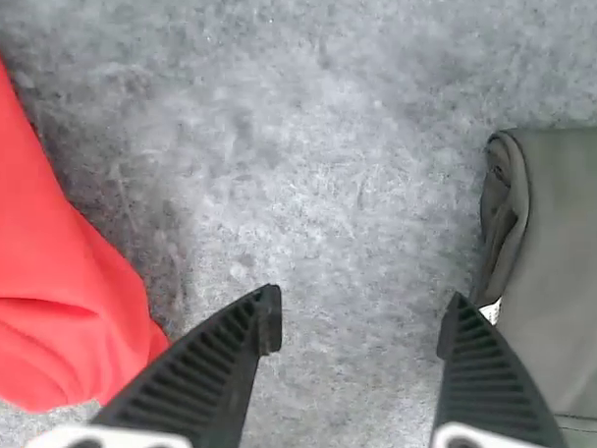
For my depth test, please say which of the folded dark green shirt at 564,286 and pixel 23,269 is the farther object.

folded dark green shirt at 564,286

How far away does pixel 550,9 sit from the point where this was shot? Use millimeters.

178

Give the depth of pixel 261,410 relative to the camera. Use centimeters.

25.8

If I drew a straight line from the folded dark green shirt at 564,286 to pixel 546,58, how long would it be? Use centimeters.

9.9

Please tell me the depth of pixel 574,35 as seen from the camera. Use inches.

7.1

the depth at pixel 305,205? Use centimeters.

21.2

